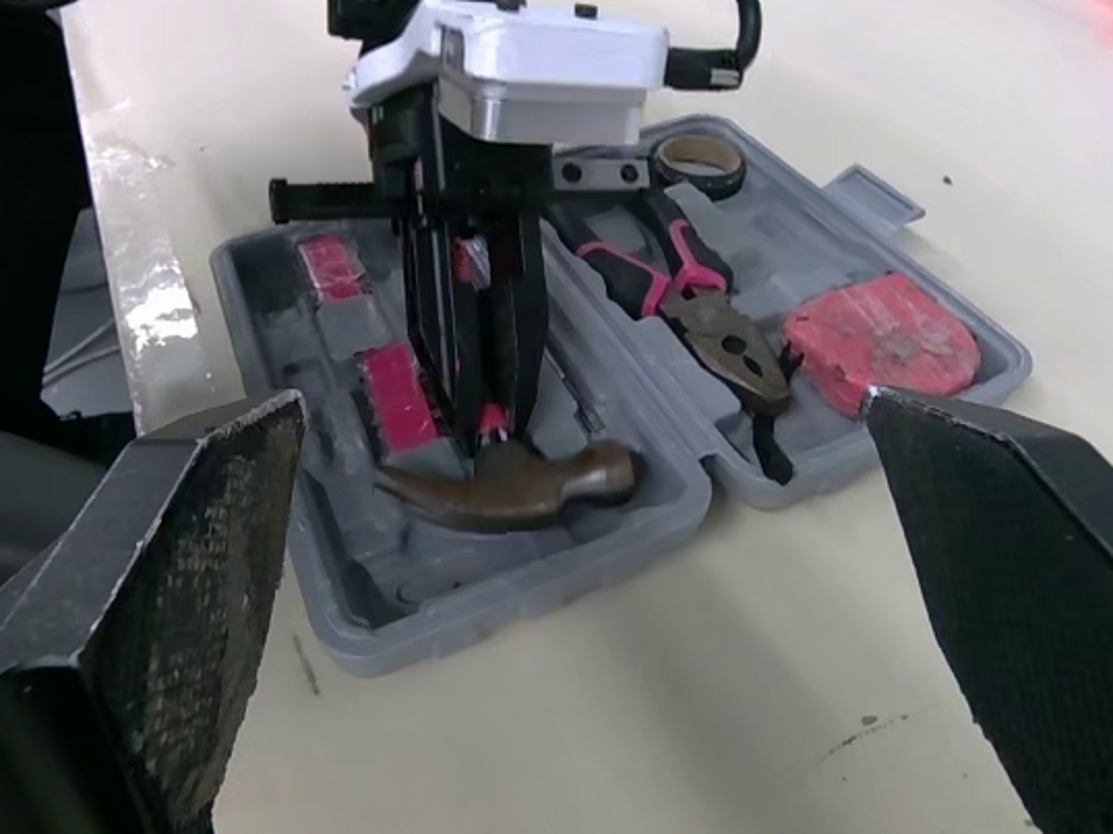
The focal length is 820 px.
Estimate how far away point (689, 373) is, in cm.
27.6
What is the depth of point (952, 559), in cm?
8.3
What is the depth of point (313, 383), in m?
0.286
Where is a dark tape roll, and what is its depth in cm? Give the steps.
Pixel: (698, 160)
Edge pixels: (655, 151), (742, 177)
Size in pixels = sqrt((742 - 655)^2 + (177 - 151)^2) = 91 px
Real size: about 4.1 cm
Depth = focal length * real size / size in pixels = 820 * 4.1 / 91 = 36.9 cm
